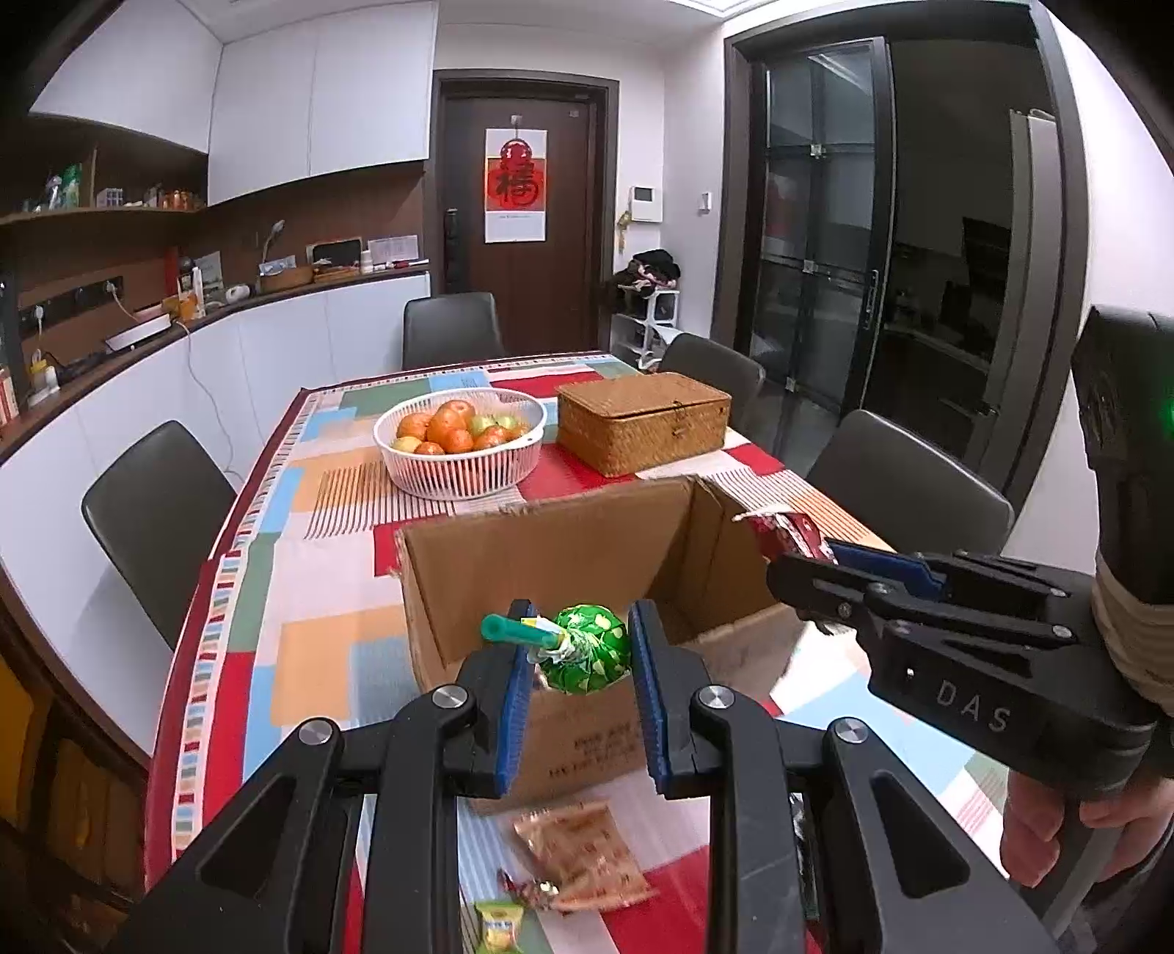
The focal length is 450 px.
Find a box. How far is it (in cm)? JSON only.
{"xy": [633, 422], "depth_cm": 61.4}
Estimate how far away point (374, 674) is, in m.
0.346
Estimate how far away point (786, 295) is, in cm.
160.1
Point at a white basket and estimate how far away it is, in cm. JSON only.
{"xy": [470, 475], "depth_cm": 56.2}
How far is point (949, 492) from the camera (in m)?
0.514
